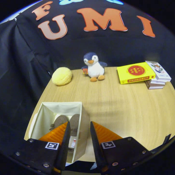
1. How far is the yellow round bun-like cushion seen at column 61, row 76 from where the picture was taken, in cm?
58.2 cm
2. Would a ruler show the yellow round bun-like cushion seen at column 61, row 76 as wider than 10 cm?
yes
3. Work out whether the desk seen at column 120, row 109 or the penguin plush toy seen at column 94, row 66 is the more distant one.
the penguin plush toy
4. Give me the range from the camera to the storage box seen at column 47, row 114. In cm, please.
37.5 cm
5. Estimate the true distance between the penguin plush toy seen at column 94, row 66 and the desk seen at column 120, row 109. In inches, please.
14.4 in
